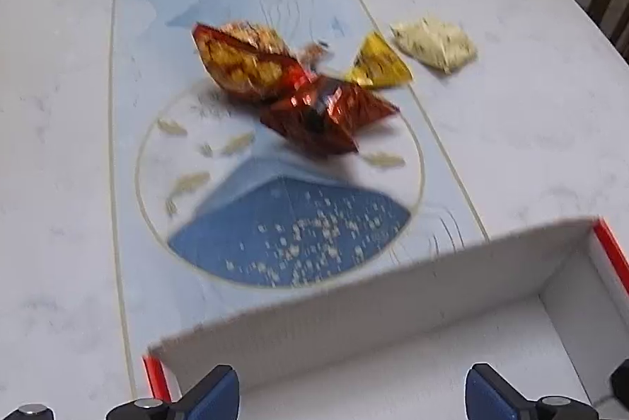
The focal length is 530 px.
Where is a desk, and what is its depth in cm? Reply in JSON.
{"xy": [27, 217], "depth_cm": 39.2}
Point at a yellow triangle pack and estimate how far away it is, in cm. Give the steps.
Pixel: (381, 64)
Endpoints: (356, 52), (411, 82)
Size in the image = √((411 - 356)² + (82 - 52)²) = 63 px
Physical size ≈ 6.0 cm
Distance from the camera = focal length · physical size / size in the image = 530 · 6.0 / 63 = 50.5 cm
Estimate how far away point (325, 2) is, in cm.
57.1
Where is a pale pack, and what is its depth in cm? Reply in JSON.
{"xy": [437, 43], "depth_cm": 49.5}
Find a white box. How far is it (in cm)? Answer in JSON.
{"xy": [381, 302], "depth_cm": 30.2}
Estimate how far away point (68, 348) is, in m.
0.343
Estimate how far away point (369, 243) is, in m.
0.412
